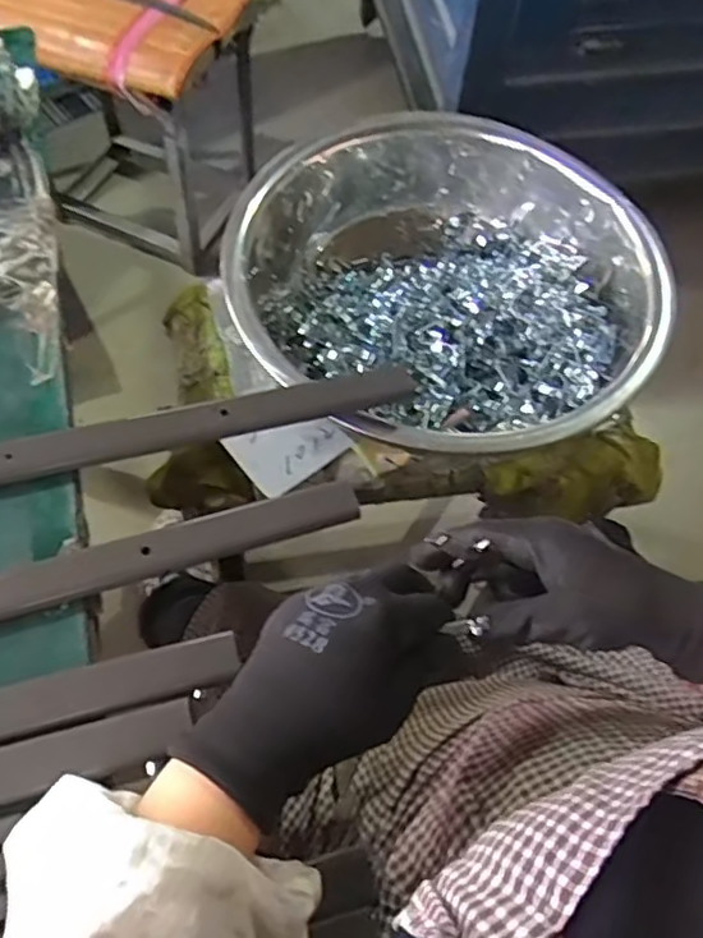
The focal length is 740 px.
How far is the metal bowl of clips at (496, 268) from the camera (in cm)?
68.1
